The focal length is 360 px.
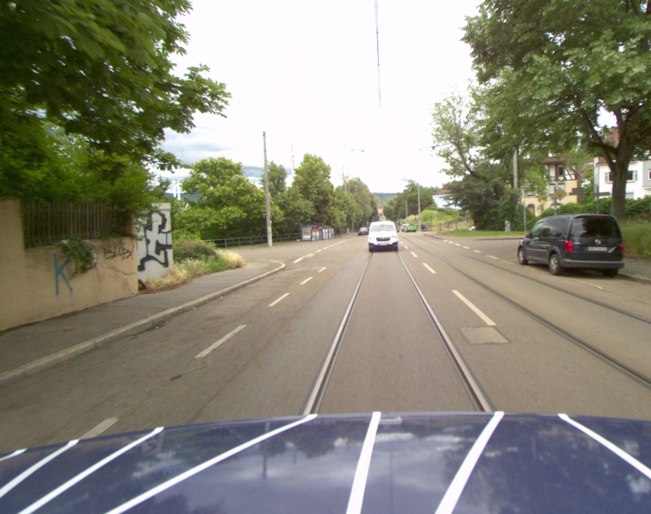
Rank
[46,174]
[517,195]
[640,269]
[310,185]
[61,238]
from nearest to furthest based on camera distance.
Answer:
[61,238], [46,174], [640,269], [517,195], [310,185]

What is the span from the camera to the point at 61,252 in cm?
756

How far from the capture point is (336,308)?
770 cm

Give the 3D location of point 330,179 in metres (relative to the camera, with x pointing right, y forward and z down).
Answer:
(1.25, 59.66, -12.84)

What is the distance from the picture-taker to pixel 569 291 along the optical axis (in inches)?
308

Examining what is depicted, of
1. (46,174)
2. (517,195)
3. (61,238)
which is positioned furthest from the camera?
(517,195)

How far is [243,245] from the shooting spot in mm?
40575

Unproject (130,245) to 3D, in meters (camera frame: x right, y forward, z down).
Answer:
(-4.43, 9.27, -0.32)

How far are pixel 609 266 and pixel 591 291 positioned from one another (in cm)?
184

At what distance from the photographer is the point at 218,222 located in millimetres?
34718

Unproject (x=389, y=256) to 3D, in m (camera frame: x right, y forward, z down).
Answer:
(3.59, 19.39, -0.06)

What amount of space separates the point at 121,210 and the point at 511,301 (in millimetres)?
8810

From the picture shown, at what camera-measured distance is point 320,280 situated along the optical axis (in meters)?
12.2

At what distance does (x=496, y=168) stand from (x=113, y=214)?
36.2 m

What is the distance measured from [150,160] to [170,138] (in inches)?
46.1

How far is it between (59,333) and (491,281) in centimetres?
957

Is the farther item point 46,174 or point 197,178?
point 197,178

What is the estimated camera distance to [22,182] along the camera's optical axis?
8590 millimetres

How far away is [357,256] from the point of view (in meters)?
20.0

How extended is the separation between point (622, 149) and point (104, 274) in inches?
723

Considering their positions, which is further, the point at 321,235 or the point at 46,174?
the point at 321,235

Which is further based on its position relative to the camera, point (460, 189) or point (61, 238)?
point (460, 189)

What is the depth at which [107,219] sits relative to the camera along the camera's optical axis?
885 centimetres
